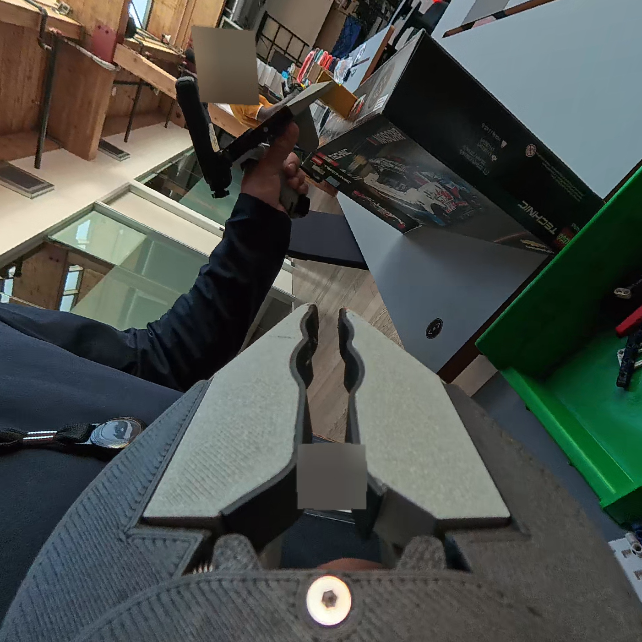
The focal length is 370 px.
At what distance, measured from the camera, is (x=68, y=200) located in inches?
150.19

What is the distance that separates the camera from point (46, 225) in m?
3.298

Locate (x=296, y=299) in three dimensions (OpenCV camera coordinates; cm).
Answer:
(-30.5, -24.7, 471.7)

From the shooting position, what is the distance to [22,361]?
339 mm

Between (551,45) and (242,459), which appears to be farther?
(551,45)

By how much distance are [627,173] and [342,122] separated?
0.328 meters

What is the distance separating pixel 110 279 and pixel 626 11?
3810mm

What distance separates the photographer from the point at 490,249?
54.0 centimetres

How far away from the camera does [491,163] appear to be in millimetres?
364

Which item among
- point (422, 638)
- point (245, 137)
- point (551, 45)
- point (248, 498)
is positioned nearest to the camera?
point (422, 638)

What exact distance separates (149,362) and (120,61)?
208.42 inches

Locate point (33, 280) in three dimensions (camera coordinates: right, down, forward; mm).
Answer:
(-2787, -370, 3688)

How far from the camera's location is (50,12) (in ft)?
12.032

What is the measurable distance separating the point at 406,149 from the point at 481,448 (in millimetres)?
379

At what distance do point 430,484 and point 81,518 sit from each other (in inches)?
2.46

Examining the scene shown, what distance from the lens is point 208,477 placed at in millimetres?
69

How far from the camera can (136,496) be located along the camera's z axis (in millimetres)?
66

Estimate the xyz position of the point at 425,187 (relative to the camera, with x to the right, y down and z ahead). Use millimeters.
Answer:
(140, -173, 500)

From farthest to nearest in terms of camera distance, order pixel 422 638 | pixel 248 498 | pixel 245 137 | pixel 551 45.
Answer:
1. pixel 551 45
2. pixel 245 137
3. pixel 248 498
4. pixel 422 638

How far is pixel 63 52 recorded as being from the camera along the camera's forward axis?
429.9cm

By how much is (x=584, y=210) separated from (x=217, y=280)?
44.7 cm

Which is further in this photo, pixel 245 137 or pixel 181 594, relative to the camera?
pixel 245 137
